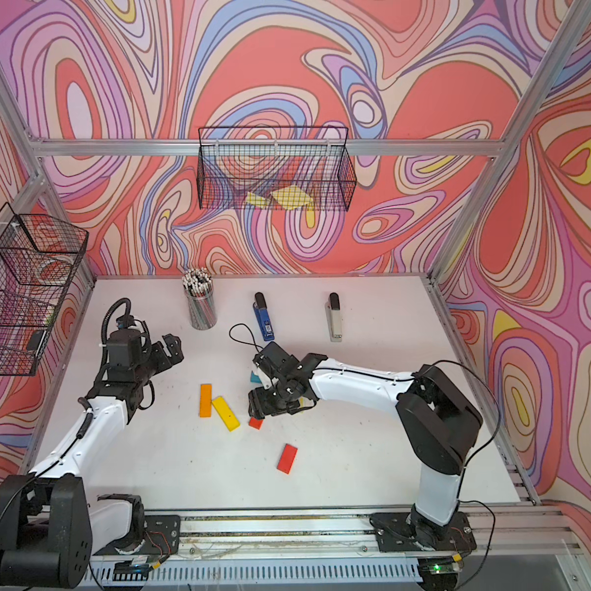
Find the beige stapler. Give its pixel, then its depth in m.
(332, 308), 1.088 m
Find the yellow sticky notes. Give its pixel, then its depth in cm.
(293, 198), 92.9 cm
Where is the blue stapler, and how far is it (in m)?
(260, 305), 1.093 m
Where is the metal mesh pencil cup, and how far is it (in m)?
(198, 283), 0.957 m
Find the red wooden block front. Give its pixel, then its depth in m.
(284, 464), 0.838 m
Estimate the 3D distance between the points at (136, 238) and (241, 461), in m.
0.74
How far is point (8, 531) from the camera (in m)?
0.41
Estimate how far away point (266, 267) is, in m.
1.25
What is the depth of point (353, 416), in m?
0.91
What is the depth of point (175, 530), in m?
0.75
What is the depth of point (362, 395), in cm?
56.9
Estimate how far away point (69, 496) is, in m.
0.41
